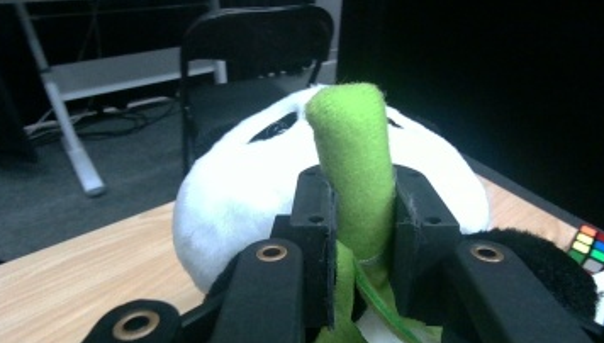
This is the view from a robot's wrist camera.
(1) I'm trying to tell which is farther from the camera, the spot at pixel [306, 38] or the spot at pixel [402, 84].
Solution: The spot at pixel [402, 84]
(2) camera to the spot at pixel [131, 265] distance pls
Solution: Roughly 43.4 cm
(3) Please report the distance between the lens and the spot at pixel [224, 12].
Solution: Roughly 89.0 cm
